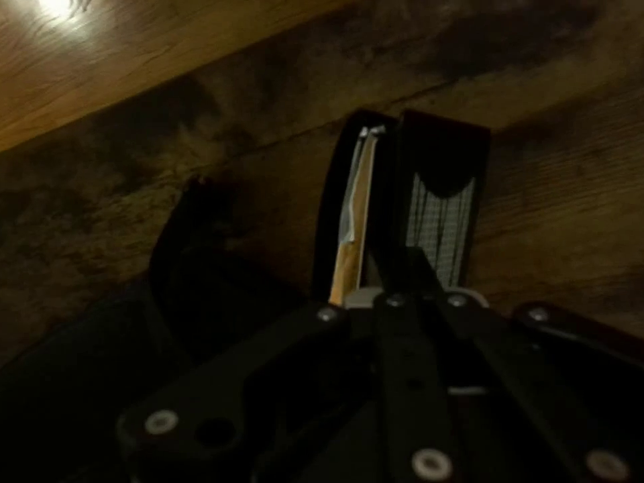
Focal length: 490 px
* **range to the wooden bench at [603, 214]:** 24.1 cm.
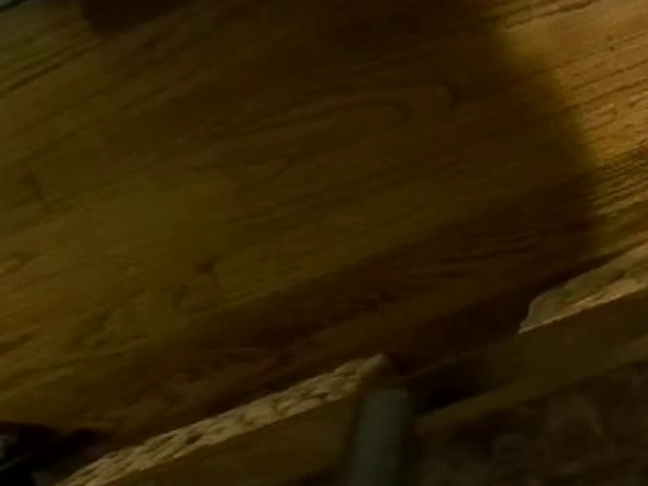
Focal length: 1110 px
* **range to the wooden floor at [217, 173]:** 112.8 cm.
